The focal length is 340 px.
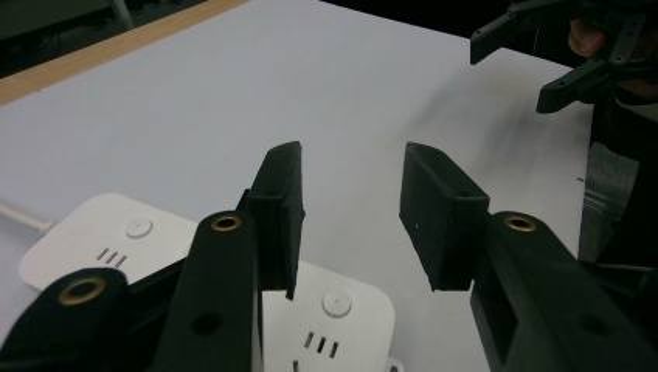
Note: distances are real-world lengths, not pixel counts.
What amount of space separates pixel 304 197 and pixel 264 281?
0.180 metres

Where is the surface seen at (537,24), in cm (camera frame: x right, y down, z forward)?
(16.7, -13.0, 26.7)

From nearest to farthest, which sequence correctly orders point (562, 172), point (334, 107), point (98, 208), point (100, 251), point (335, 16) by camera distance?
point (100, 251) → point (98, 208) → point (562, 172) → point (334, 107) → point (335, 16)

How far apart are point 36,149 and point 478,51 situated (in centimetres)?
38.7

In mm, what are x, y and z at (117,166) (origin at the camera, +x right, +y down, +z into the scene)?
(-178, -16, 281)

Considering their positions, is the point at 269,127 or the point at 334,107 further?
the point at 334,107

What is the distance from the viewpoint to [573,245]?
24.2cm

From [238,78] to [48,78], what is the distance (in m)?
0.210

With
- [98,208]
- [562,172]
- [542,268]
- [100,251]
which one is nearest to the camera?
[542,268]

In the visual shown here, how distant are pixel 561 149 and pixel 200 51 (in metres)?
0.419

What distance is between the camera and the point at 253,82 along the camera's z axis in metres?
0.378

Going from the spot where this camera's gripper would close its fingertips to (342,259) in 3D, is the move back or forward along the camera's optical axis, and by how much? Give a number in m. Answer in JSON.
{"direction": "forward", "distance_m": 0.122}

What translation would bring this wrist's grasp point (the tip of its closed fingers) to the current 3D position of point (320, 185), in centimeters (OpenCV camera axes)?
(-1.2, 0.4, 16.7)

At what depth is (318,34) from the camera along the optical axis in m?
0.472

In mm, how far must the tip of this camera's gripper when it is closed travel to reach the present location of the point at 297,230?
26

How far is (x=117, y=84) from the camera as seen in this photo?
36.6 centimetres

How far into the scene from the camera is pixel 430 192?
0.292 ft

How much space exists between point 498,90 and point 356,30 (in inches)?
8.64

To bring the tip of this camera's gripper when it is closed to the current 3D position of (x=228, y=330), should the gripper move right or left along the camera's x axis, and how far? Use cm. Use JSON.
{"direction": "left", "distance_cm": 2.0}

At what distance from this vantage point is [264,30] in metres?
0.477

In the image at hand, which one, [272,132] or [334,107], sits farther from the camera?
[334,107]

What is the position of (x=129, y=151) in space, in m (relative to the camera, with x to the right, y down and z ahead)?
(-0.175, -0.031, 0.294)

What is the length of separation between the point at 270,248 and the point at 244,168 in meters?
0.213

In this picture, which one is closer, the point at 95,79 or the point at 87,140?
the point at 87,140

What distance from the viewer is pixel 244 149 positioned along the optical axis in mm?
302

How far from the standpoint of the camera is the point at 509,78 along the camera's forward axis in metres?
0.405

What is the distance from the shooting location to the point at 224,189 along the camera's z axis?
0.879ft
